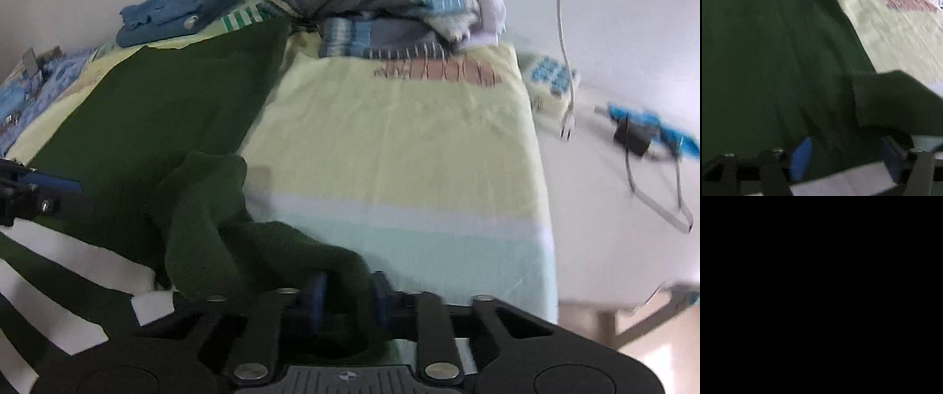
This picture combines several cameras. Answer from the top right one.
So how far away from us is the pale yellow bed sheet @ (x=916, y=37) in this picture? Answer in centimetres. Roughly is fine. approximately 33 centimetres
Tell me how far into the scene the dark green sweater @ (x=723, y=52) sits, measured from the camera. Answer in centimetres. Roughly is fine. approximately 24 centimetres
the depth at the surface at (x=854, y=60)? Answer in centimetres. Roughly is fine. approximately 27 centimetres
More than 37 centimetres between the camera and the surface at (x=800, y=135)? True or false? false
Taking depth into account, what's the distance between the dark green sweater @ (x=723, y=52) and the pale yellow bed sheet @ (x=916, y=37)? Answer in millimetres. approximately 287 millimetres
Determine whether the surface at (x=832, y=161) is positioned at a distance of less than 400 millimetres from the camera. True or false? true
